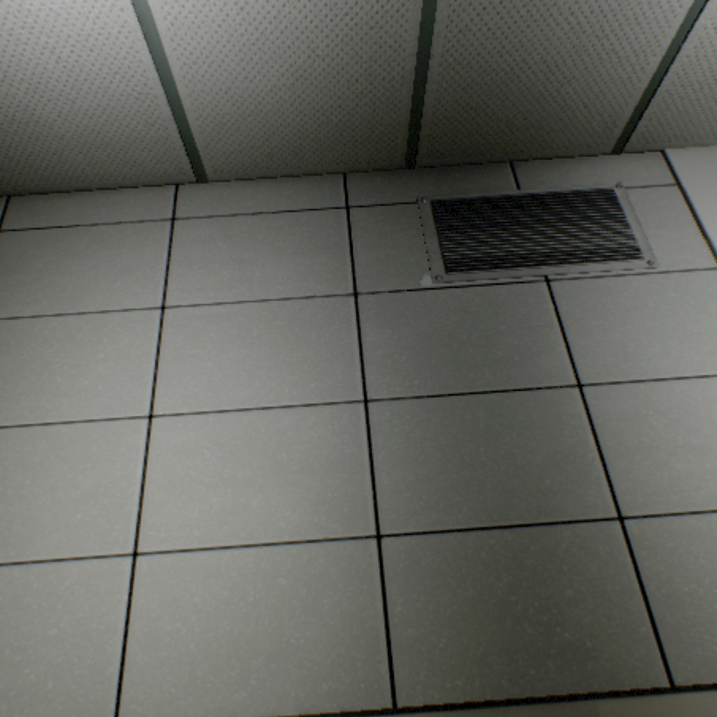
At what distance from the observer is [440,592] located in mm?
1632

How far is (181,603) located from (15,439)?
2.93 feet

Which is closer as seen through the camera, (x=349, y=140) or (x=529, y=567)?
(x=529, y=567)

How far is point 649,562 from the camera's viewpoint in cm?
168

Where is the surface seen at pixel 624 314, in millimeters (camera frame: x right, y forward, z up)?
(1080, 2105, 181)

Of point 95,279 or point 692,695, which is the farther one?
point 95,279

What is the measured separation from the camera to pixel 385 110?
2.15 metres

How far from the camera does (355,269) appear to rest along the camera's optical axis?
220cm

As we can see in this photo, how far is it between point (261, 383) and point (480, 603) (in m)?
1.07

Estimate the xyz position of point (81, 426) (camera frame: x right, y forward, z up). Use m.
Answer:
(-1.04, 1.87, -0.26)

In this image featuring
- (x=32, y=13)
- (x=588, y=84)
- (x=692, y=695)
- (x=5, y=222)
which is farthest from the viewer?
(x=5, y=222)

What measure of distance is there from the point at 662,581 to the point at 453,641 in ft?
2.29

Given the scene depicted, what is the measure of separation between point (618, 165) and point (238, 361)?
6.67 feet

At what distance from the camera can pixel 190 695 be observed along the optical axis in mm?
1497

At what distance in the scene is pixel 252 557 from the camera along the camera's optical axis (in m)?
1.67

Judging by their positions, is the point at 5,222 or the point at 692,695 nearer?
the point at 692,695

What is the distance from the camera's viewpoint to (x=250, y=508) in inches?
68.6

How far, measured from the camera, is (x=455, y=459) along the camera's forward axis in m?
1.83

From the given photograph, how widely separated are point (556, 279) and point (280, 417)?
1293mm

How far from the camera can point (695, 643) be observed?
1.58 meters

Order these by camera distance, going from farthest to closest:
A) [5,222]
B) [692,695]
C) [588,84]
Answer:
[5,222], [588,84], [692,695]

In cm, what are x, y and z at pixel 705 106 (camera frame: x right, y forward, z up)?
(154, 230, 112)

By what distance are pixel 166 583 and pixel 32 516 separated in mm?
546
